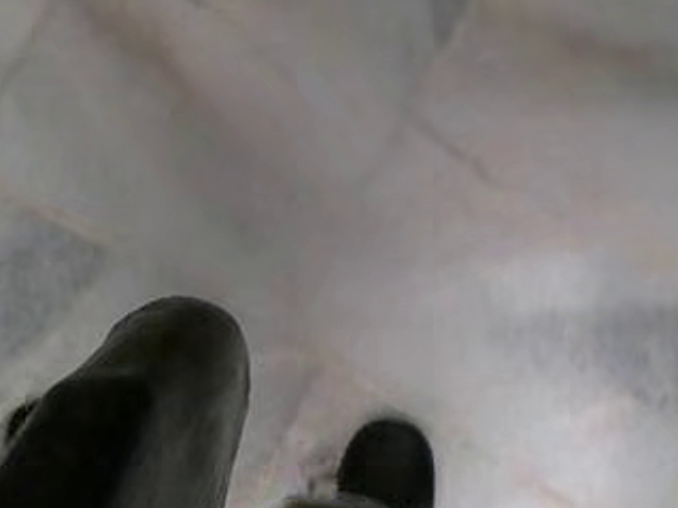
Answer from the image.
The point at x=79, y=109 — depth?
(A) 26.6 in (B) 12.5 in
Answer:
(A) 26.6 in
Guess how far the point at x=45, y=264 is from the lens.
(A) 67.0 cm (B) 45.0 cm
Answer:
(A) 67.0 cm
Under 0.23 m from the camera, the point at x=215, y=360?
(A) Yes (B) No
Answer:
(A) Yes
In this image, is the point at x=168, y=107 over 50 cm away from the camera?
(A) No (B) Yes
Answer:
(B) Yes
